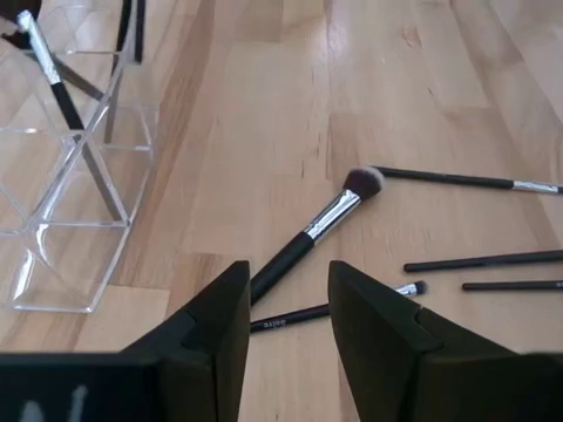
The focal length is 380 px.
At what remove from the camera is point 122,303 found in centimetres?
19.9

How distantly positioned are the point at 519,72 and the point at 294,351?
32.8 centimetres

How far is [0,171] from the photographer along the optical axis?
250mm

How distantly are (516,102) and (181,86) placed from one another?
0.920 feet

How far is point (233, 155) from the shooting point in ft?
0.891

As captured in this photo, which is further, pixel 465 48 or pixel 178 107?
pixel 465 48

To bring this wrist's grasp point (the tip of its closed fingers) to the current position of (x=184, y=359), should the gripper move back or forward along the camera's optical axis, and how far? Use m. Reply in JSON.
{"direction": "back", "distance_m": 0.054}

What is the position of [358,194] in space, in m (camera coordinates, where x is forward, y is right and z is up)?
(0.243, 0.048, 0.011)

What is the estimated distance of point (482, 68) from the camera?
0.355 meters

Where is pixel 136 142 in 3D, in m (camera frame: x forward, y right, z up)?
(0.274, -0.107, 0.051)

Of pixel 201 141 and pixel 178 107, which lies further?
pixel 178 107

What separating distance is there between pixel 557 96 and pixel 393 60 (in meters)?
0.138

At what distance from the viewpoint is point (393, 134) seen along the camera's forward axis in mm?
294

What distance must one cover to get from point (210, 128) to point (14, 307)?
0.570 ft

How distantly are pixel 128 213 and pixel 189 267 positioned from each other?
0.187 ft

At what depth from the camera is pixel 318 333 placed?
0.197 m

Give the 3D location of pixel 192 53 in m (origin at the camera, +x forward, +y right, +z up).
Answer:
(0.349, -0.083, 0.147)

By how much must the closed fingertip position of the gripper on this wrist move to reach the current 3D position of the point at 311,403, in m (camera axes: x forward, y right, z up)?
(0.067, 0.011, -0.070)

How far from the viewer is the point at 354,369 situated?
86 mm

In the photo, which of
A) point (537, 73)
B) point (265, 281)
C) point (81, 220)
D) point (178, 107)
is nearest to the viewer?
point (265, 281)

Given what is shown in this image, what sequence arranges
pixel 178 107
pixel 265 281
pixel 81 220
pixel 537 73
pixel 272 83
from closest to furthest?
pixel 265 281
pixel 81 220
pixel 178 107
pixel 272 83
pixel 537 73

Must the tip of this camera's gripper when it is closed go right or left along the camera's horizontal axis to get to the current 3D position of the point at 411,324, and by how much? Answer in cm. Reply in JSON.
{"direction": "right", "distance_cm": 2.0}

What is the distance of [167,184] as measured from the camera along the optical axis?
252 mm

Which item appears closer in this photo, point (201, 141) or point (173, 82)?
point (201, 141)

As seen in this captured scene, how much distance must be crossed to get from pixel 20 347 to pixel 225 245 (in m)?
0.118

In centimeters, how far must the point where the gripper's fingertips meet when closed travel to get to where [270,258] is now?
11.3

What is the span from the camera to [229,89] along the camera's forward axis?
0.318 metres
